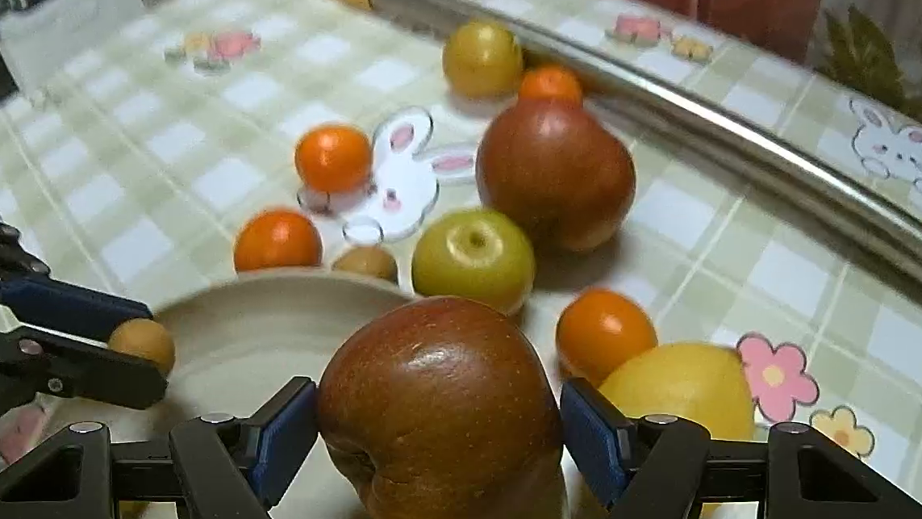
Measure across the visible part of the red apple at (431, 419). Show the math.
Real size: about 5.5 cm
Edge pixels: (320, 417), (560, 423)
Size in pixels = sqrt((560 - 320)^2 + (423 - 417)^2) = 240 px
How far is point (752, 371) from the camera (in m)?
0.219
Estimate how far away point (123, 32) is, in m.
0.474
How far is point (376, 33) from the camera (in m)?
0.415
